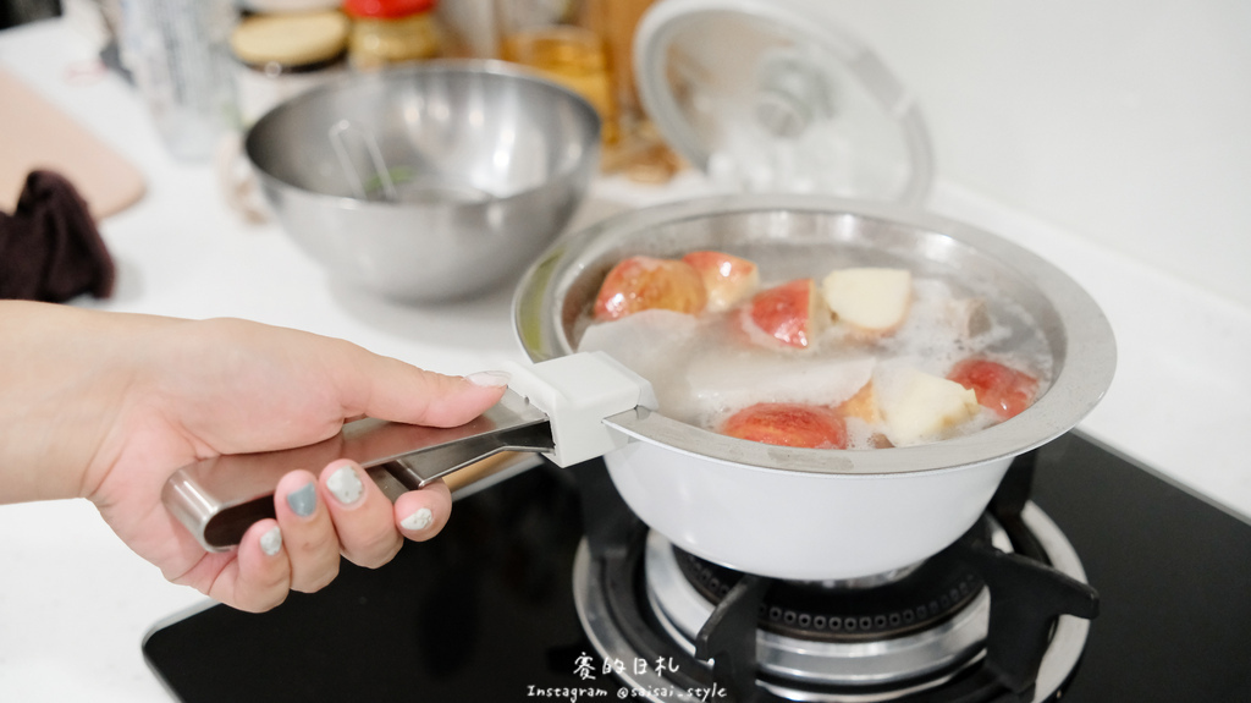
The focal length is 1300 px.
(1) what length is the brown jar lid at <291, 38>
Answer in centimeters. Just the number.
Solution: 8
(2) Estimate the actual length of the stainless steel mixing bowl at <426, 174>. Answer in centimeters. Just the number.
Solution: 21
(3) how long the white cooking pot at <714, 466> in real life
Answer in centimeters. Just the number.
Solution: 36
